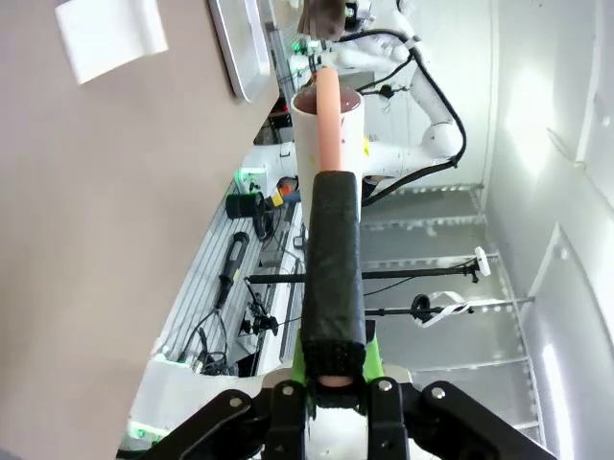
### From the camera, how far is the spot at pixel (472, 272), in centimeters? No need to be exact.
approx. 78 cm

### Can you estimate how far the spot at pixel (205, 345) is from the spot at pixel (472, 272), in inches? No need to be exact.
approx. 27 in

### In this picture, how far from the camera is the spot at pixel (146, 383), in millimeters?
approx. 547 mm

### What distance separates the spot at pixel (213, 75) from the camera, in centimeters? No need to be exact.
approx. 64 cm

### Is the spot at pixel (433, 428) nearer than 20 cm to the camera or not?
yes

